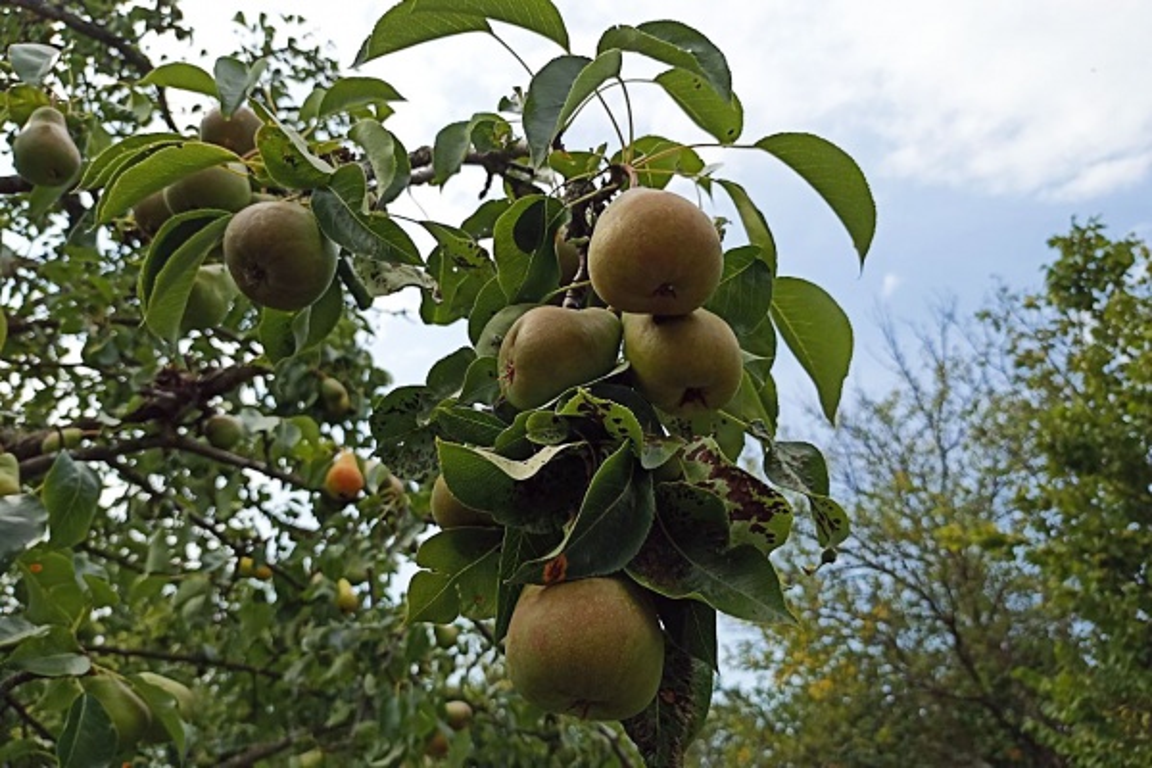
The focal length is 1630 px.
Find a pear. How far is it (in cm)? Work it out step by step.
Location: (586, 648)
Opposite edges: (507, 636), (663, 659)
Apparent size = sqrt((663 - 507)^2 + (659 - 636)^2) = 158 px
True size: about 6.3 cm
Depth = focal length * true size / apparent size = 1630 * 6.3 / 158 = 65.0 cm
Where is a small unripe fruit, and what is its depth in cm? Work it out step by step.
Location: (653, 254)
Opposite edges: (590, 239), (722, 271)
Apparent size = sqrt((722 - 590)^2 + (271 - 239)^2) = 136 px
True size: about 5.9 cm
Depth = focal length * true size / apparent size = 1630 * 5.9 / 136 = 70.7 cm
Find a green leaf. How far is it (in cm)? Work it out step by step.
Location: (705, 559)
Opposite edges: (657, 517), (793, 621)
Apparent size = sqrt((793 - 657)^2 + (621 - 517)^2) = 171 px
True size: about 7.0 cm
Depth = focal length * true size / apparent size = 1630 * 7.0 / 171 = 66.7 cm
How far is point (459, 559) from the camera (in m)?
0.746
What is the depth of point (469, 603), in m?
0.761
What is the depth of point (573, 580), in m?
0.658
